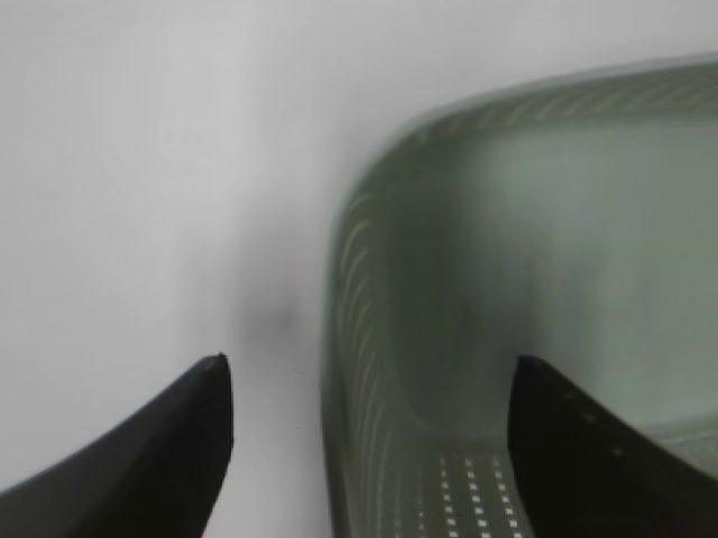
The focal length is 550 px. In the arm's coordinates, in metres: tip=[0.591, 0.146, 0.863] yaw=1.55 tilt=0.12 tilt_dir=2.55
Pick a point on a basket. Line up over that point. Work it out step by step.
Basket: at (493, 279)
Going straight down, the gripper lands at: (352, 277)
Offset right in the image: about 0.053 m
Offset up in the image: about -0.001 m
Image right, in the arm's axes = (cos(yaw), sin(yaw)) = (cos(1.55), sin(1.55)) = (0.021, 1.000)
Image up, in the arm's axes = (-sin(yaw), cos(yaw)) = (-1.000, 0.021)
Move = offset right * image right + offset up * image up = 0.053 * (0.021, 1.000) + (-0.001) * (-1.000, 0.021) = (0.002, 0.053) m
Goal = tip + move = (0.591, 0.146) + (0.002, 0.053) = (0.593, 0.199) m
Length of the move = sqrt(0.002^2 + 0.053^2) = 0.053 m
Lined up before the move (within 0.02 m)? 0.053 >= 0.02, so no
